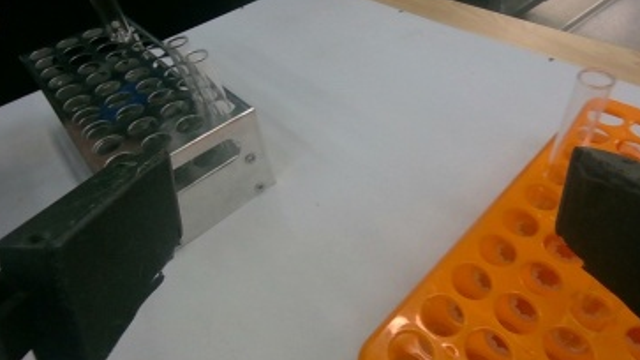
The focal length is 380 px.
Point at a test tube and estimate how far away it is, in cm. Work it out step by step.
Position in the image: (593, 83)
Endpoints: (563, 119), (595, 132)
Size in pixels = sqrt((595 - 563)^2 + (132 - 119)^2) = 35 px
Physical size ≈ 1.7 cm
Distance from the camera = focal length * physical size / size in pixels = 380 * 1.7 / 35 = 18.5 cm
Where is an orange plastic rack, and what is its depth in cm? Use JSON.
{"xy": [506, 313], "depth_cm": 16.8}
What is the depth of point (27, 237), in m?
0.054
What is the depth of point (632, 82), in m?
0.379
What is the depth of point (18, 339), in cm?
5.2
